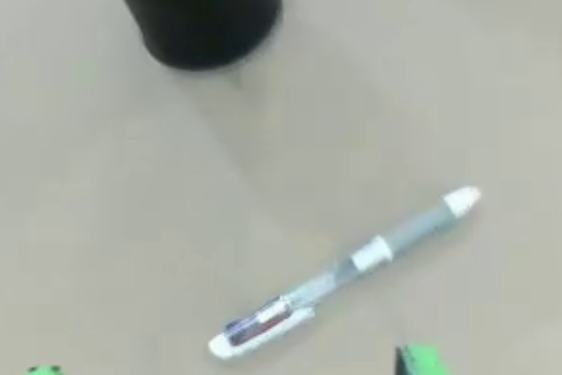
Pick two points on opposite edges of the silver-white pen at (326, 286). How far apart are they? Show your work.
Real size ≈ 14.4 cm
Opposite edges: (214, 353), (480, 196)
Size in pixels = √((480 − 214)² + (353 − 196)²) = 309 px
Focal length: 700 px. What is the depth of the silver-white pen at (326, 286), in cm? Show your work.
Depth = focal length × real size / size in pixels = 700 × 14.4 / 309 = 32.6 cm
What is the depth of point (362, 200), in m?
0.33
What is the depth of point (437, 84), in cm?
34.0
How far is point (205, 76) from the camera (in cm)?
36.9
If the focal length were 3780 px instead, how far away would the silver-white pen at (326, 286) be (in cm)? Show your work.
Depth = focal length × real size / size in pixels = 3780 × 14.4 / 309 = 176.2 cm
